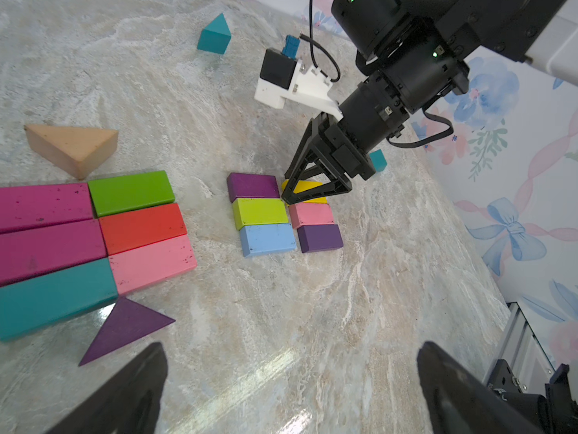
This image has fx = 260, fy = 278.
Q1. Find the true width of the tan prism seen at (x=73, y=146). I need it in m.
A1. 0.035m

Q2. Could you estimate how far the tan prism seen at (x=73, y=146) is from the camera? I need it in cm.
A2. 19.9cm

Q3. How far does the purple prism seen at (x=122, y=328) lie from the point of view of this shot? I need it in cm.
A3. 17.4cm

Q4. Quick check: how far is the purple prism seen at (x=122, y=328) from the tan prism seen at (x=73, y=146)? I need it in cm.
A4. 13.2cm

